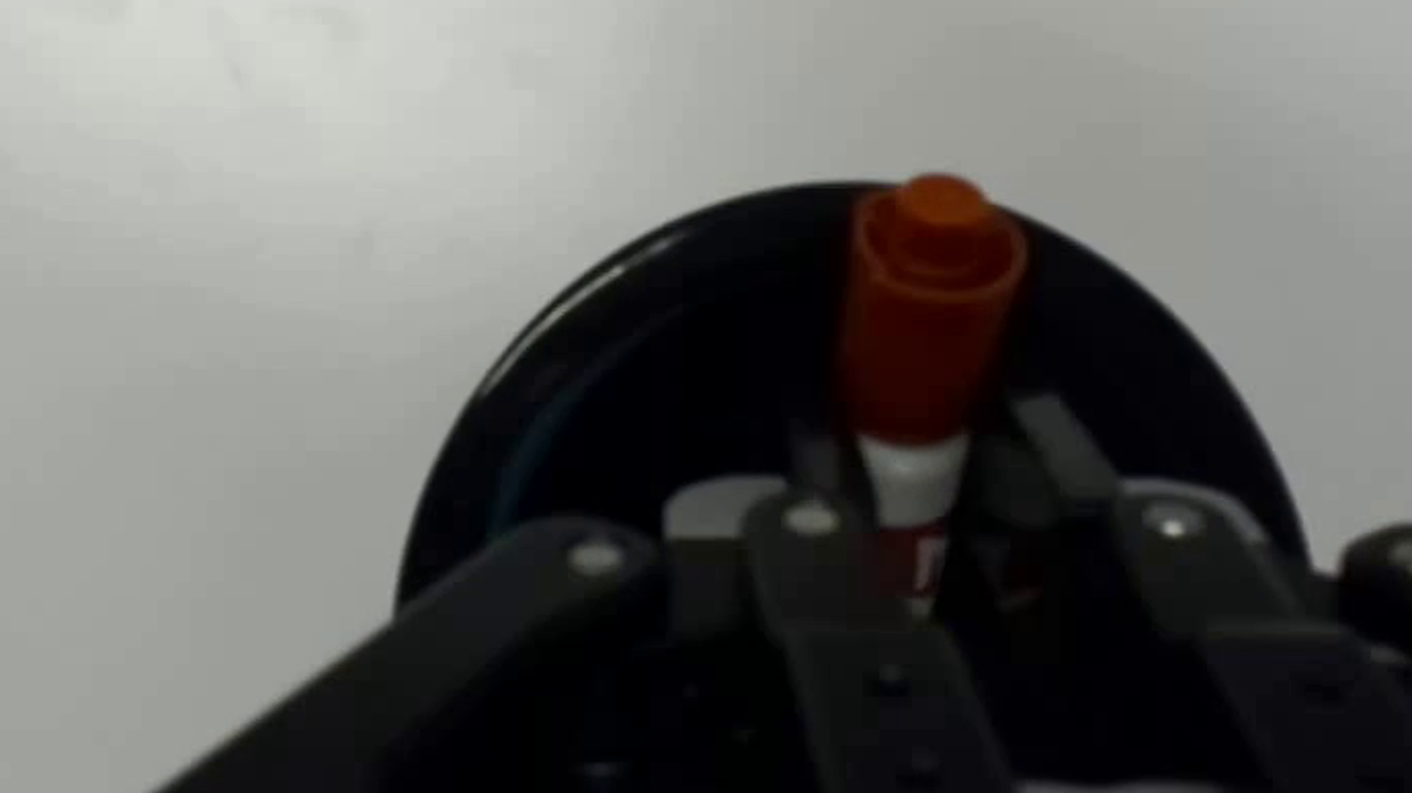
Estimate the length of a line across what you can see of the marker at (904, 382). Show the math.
Actual size: about 1.5 cm
Edge pixels: (839, 364), (975, 402)
Size in the image = sqrt((975 - 839)^2 + (402 - 364)^2) = 141 px
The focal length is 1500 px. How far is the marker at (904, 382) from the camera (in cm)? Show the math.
Depth = focal length * actual size / size in the image = 1500 * 1.5 / 141 = 16.0 cm
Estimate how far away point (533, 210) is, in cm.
25.9
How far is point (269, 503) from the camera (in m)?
0.25
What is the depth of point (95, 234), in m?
0.25
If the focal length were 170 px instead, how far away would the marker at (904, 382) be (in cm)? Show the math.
Depth = focal length * actual size / size in the image = 170 * 1.5 / 141 = 1.8 cm
